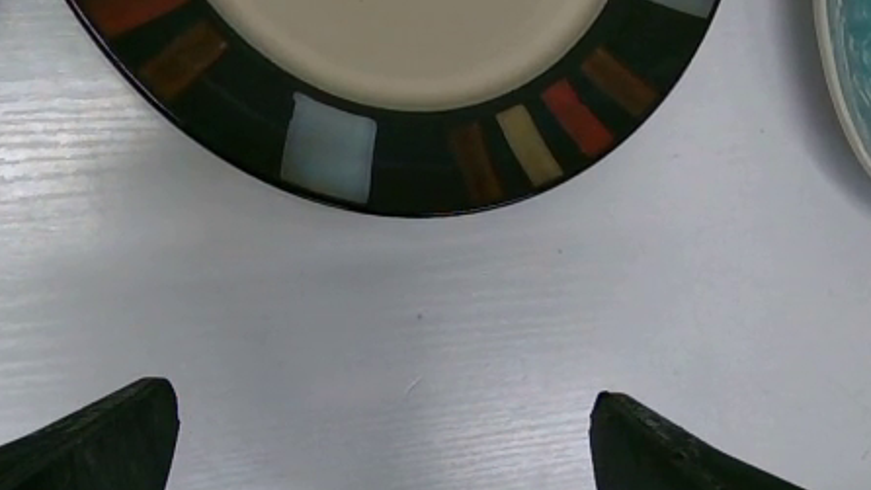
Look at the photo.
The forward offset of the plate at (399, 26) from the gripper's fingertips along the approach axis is 13.7 cm.
